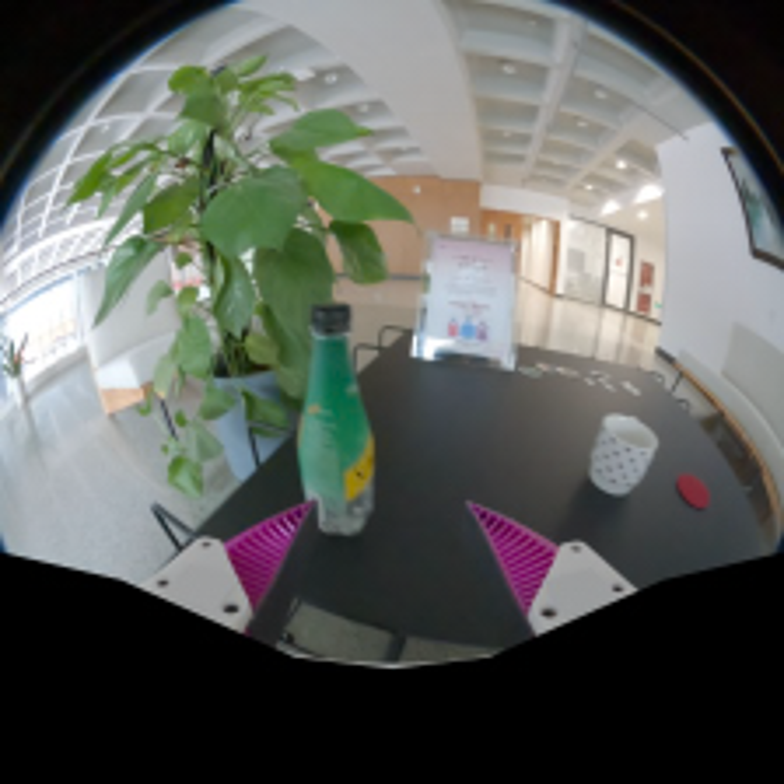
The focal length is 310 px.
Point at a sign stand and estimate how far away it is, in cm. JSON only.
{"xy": [467, 302], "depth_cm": 71.6}
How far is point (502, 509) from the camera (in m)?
0.306
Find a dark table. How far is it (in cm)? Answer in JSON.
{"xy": [456, 474], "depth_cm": 36.3}
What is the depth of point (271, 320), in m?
0.574
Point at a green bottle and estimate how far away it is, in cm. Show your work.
Pixel: (337, 428)
Edge pixels: (302, 420), (365, 420)
Size in pixels = 365 − 302 = 63 px
True size ≈ 4.9 cm
Depth = focal length × true size / size in pixels = 310 × 4.9 / 63 = 24.1 cm
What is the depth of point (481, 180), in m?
5.823
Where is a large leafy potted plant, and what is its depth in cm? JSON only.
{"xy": [232, 246], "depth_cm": 35.5}
